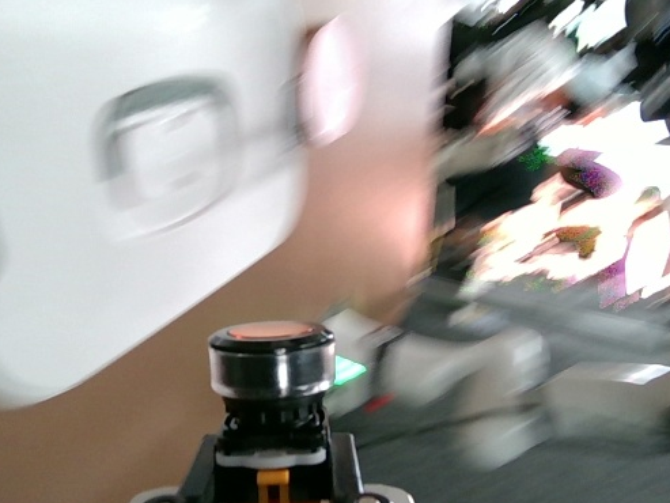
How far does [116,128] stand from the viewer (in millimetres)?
301

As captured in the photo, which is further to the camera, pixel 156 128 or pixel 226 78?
pixel 226 78

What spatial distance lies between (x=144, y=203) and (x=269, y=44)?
184 millimetres

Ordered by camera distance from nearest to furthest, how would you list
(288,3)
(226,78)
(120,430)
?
(226,78) → (120,430) → (288,3)

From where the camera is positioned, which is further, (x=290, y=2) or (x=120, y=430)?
(x=290, y=2)

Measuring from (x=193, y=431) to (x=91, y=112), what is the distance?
1.716ft

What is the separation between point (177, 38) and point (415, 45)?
99.7 centimetres

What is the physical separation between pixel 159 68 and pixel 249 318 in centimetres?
49.8

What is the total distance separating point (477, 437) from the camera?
83.1 cm

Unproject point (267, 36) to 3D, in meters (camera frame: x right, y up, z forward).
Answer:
(-0.055, 0.174, 0.427)

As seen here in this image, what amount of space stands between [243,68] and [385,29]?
723mm

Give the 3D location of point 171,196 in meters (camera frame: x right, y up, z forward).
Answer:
(-0.112, 0.038, 0.356)

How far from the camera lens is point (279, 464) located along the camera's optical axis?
0.134 m

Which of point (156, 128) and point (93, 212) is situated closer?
point (93, 212)

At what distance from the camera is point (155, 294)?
0.359m

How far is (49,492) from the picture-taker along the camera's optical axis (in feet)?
1.602

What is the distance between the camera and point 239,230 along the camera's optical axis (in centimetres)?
44.3

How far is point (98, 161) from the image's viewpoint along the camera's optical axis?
29.4 cm

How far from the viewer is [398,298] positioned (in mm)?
1514

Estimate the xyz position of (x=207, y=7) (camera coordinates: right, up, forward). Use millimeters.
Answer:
(-87, 166, 358)

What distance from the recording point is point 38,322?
275 millimetres

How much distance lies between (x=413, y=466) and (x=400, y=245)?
22.49 inches

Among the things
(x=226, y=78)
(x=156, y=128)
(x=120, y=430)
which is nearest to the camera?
(x=156, y=128)
